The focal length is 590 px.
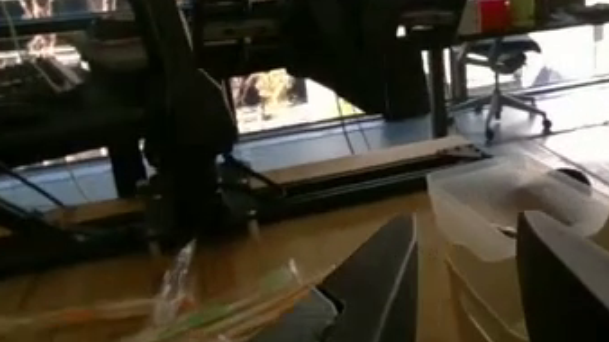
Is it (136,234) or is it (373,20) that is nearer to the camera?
(373,20)

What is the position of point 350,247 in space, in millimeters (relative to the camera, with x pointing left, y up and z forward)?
(-51, -81, 636)

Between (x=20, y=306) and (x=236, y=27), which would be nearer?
(x=236, y=27)

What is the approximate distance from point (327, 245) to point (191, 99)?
21.5 centimetres

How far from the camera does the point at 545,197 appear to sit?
0.604m

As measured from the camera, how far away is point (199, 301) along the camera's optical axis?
57.9cm

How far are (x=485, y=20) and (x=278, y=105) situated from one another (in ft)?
5.478

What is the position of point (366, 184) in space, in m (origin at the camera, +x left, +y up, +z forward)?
(-0.082, -0.017, 0.756)

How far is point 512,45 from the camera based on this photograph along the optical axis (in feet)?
11.399

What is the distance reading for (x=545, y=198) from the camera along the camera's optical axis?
1.982ft

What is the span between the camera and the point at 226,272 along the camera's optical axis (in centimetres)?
62.3

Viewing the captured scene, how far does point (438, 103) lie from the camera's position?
293.9cm

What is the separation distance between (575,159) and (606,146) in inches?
10.50

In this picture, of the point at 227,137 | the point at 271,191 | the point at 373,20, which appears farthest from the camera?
the point at 271,191

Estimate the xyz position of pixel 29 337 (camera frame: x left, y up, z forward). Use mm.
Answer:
(232, -142, 569)

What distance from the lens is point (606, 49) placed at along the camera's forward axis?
3.986 m

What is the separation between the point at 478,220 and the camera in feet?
1.678

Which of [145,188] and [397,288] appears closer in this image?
[397,288]

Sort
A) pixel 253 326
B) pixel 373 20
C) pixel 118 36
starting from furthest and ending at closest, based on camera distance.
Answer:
pixel 118 36 → pixel 253 326 → pixel 373 20

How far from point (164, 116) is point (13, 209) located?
0.182 meters

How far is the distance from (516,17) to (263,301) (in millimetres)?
2280

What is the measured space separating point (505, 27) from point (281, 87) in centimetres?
167.7

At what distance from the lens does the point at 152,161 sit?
706 mm
